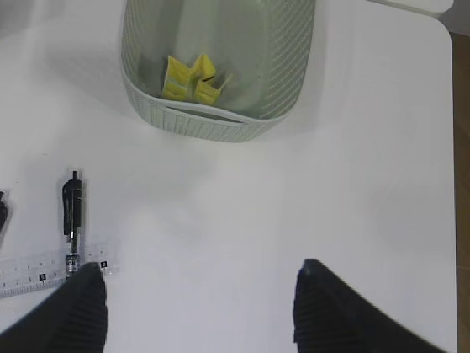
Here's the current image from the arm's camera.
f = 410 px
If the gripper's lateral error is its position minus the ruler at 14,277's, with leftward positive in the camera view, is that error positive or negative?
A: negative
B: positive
A
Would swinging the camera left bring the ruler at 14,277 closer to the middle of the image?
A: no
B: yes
B
